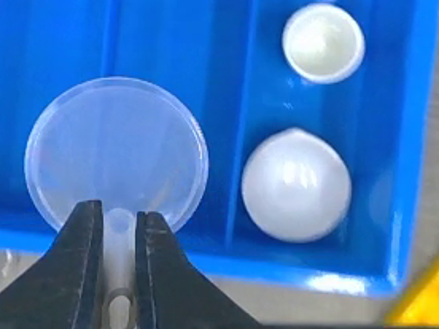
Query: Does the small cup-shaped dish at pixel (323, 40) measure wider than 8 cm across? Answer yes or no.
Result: no
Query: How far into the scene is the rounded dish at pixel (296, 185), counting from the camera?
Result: roughly 38.3 cm
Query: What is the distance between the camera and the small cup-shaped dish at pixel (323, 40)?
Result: roughly 37.1 cm
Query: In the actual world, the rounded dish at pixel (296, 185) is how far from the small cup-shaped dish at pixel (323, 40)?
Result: roughly 8.9 cm
